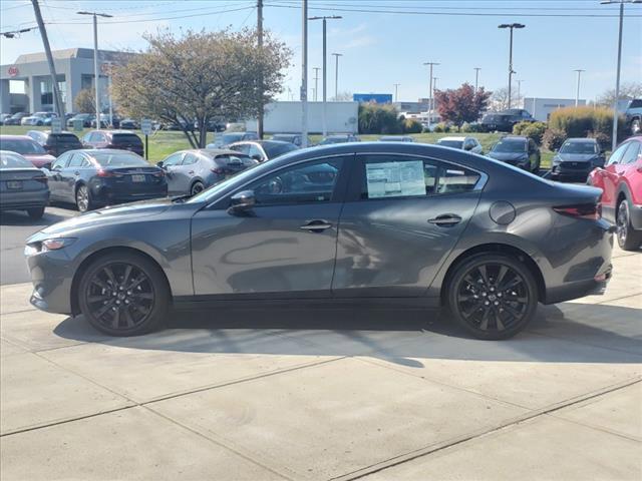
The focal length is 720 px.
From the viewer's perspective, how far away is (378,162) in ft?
20.4

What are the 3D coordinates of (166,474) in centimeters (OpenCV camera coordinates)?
(-80, 120, 371)

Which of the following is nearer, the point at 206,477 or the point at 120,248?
the point at 206,477

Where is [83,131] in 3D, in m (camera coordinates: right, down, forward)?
(-18.96, -8.70, 57.81)

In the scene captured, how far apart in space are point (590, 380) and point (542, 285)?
1157 millimetres

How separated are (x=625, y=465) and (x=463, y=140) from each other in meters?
26.0

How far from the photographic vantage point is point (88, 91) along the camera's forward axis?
7900 centimetres

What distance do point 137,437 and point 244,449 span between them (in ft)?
2.13

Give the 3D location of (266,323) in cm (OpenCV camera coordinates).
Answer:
(-50, 76, 664)

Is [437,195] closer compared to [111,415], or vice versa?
[111,415]

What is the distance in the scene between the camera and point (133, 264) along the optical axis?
6.14 metres

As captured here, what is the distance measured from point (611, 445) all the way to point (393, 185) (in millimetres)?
2880

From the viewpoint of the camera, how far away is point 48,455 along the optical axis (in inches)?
155

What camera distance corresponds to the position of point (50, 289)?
6.22m

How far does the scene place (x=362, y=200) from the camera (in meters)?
6.12

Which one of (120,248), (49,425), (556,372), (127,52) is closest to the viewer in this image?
(49,425)

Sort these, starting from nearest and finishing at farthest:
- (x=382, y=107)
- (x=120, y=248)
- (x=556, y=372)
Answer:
1. (x=556, y=372)
2. (x=120, y=248)
3. (x=382, y=107)

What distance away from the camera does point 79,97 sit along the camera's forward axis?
261ft

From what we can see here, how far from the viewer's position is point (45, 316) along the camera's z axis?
23.3ft

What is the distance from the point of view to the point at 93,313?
6191 millimetres

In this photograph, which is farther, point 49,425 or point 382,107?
point 382,107

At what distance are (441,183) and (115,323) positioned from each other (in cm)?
303

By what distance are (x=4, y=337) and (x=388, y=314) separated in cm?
347
